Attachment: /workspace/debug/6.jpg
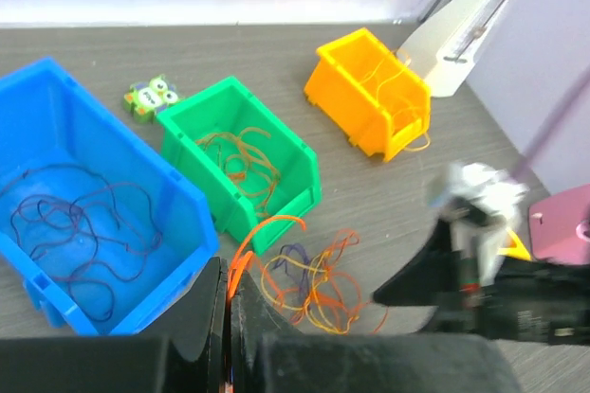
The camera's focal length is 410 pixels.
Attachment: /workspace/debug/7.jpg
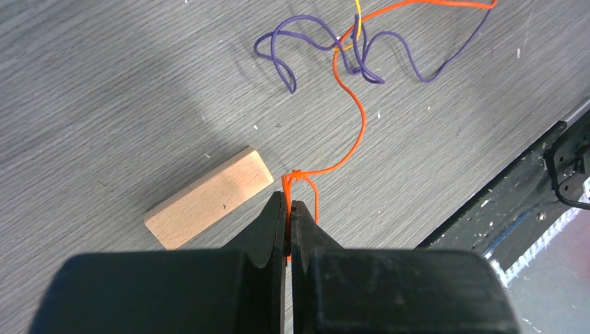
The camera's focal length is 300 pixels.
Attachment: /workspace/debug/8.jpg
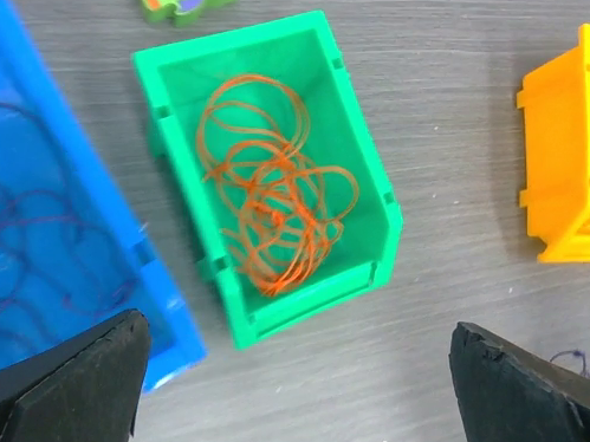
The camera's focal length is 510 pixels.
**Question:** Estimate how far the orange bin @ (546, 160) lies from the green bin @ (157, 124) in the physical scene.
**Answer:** Approx. 31.9 cm

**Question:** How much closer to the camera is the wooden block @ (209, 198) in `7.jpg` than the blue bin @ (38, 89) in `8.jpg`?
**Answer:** 5.3 cm

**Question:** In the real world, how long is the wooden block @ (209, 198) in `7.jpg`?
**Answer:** Approx. 7.5 cm

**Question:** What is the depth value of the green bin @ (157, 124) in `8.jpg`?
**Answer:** Approx. 27.8 cm

